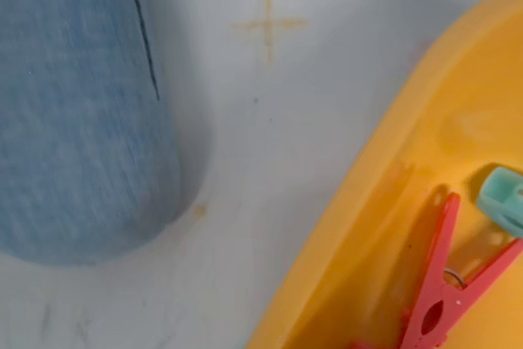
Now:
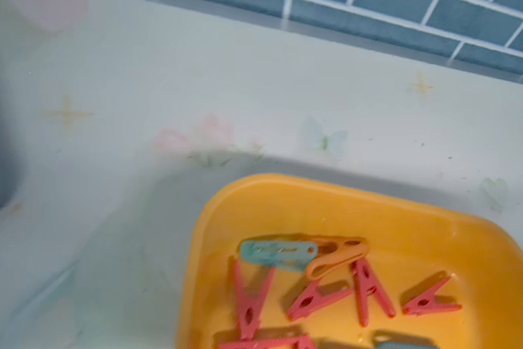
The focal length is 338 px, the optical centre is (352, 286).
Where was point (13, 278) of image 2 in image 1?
[199, 339]
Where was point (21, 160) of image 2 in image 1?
[206, 123]
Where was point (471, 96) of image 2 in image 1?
out of view
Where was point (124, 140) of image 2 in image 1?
[356, 73]
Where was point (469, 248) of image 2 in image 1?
out of view
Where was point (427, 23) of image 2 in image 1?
out of view
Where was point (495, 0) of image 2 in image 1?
out of view
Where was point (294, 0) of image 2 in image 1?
out of view
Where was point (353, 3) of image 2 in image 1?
out of view
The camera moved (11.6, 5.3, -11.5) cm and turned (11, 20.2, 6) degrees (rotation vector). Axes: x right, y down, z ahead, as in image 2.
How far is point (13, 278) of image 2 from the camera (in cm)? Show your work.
Match in image 1: (199, 339)
Lens distortion: small
With the camera's turn undone = (199, 339) rotated by (-11, -20.2, -6) degrees = (14, 465)
Shift in y = 465 - 278 = 187 px
Pixels from centre = 465 - 286 = 179 px
Depth = (focal length * move down - pixels from centre * move ahead) / shift = (338 * 5.3 - 179 * (-11.5)) / 187 = (1791.4 - (-2058.5)) / 187 = 3849.9 / 187 = 20.6 cm
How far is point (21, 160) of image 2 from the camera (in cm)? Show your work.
Match in image 1: (206, 123)
Lens distortion: small, but non-square pixels can throw off triangulation
Depth ~ 22.4 cm
